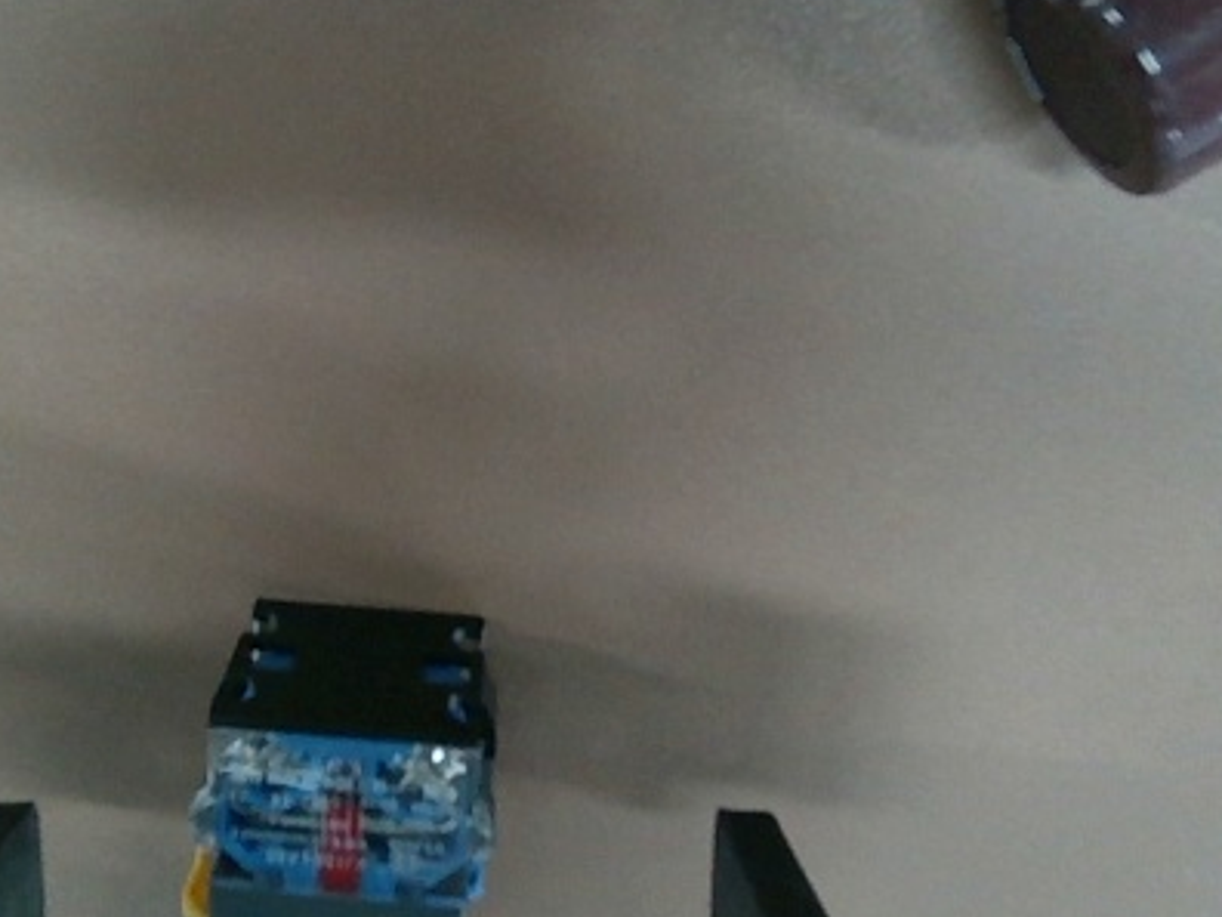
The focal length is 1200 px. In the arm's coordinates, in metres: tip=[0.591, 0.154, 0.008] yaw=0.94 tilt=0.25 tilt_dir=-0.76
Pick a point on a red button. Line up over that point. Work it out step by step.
Red button: at (344, 847)
Going straight down, the gripper lands at: (388, 841)
Offset right in the picture ≈ -0.003 m
Offset up in the picture ≈ 0.013 m
Picture right, in the arm's axes = (cos(yaw), sin(yaw)) = (cos(0.94), sin(0.94)) = (0.590, 0.808)
Picture up, in the arm's axes = (-sin(yaw), cos(yaw)) = (-0.808, 0.590)
Move = offset right × picture right + offset up × picture up = -0.003 × (0.590, 0.808) + 0.013 × (-0.808, 0.590) = (-0.012, 0.005) m
Target = tip + move = (0.591, 0.154) + (-0.012, 0.005) = (0.579, 0.159) m
Length of the move = √((-0.012)² + 0.005²) = 0.013 m
Lined up before moving (within 0.02 m)? 0.013 < 0.02, so yes
